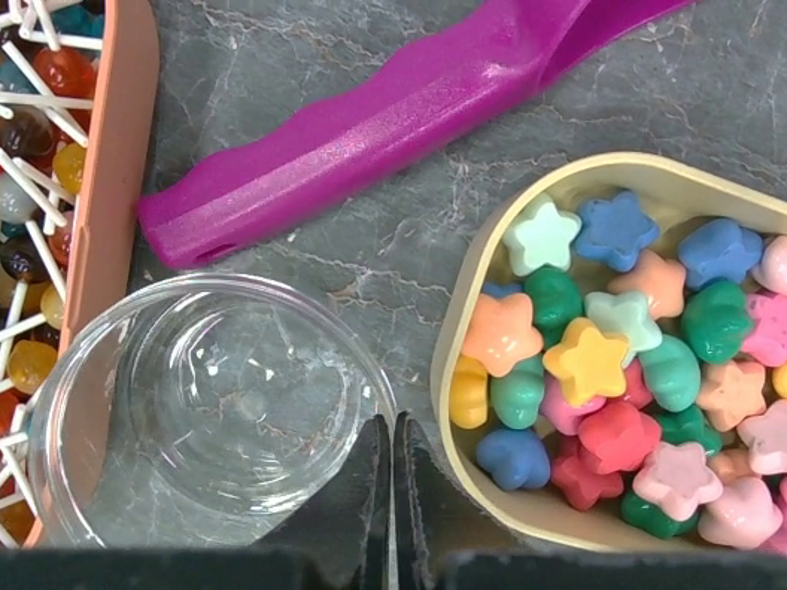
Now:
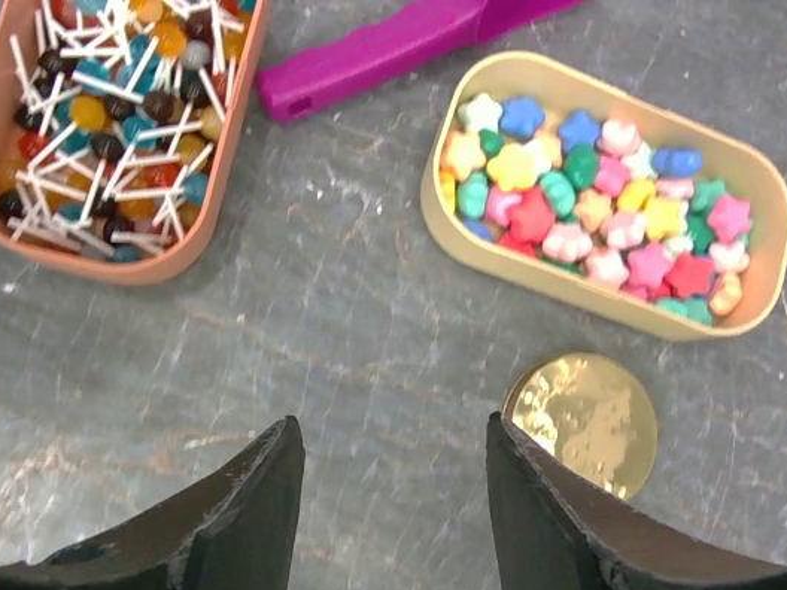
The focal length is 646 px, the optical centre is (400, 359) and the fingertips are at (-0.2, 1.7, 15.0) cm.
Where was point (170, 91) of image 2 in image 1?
out of view
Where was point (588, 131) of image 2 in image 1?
[736, 261]
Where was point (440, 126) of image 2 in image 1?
[469, 266]
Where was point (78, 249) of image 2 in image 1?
out of view
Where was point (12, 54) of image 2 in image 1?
out of view
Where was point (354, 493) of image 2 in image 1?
out of view
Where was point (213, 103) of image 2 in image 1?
[53, 278]
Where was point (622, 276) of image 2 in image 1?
[770, 528]
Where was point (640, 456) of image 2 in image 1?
out of view
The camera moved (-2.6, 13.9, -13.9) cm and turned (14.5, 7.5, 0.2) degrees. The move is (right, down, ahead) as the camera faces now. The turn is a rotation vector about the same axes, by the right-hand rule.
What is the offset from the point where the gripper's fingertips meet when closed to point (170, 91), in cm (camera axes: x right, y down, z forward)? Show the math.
Same point in image 1: out of view, so can't triangulate
Depth by eye ≈ 29.6 cm
Right of the camera = (x - centre x) * depth / focal length = (170 - 400) * 29.6 / 646 = -10.5 cm
Down from the camera = (y - centre y) * depth / focal length = (91 - 359) * 29.6 / 646 = -12.3 cm
From the fingertips = (right, down, depth) - fingertips = (-10.5, -12.3, 29.6) - (-0.2, 1.7, 15.0) = (-10.3, -14.0, 14.6) cm
Would the fingertips close on that exact spot? no
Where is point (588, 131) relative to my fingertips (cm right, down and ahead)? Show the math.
Same point in image 1: (736, 261)
Lens distortion: small
Corrected for the turn = (736, 261) rotated by (-14.5, -7.5, -0.2) degrees = (633, 426)
Parallax in y = 426 - 131 = 295 px
Pixels from centre = 426 - 359 = 67 px
Depth = (focal length * move down - pixels from centre * move ahead) / parallax = (646 * 13.9 - 67 * (-13.9)) / 295 = (8979.4 - (-931.3)) / 295 = 9910.7 / 295 = 33.6 cm
Right of the camera = (x - centre x) * depth / focal length = (588 - 400) * 33.6 / 646 = 9.8 cm
Down from the camera = (y - centre y) * depth / focal length = (131 - 359) * 33.6 / 646 = -11.9 cm
From the fingertips = (right, down, depth) - fingertips = (9.8, -11.9, 33.6) - (-0.2, 1.7, 15.0) = (10.0, -13.6, 18.6) cm
Would the fingertips close on that exact spot? no
